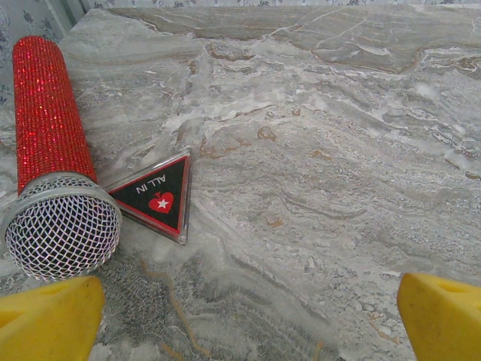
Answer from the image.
For someone looking through this camera's viewfinder, is the triangular card located at (158, 197) on their right or left?
left
If a reach ended at the triangular card located at (158, 197) instead of the red microphone located at (48, 135), which way must the arm go to fix it, right or left?
left
Suppose the lens faces north horizontally: is the red microphone located at (48, 135) more to the west or east of the image centre?
west
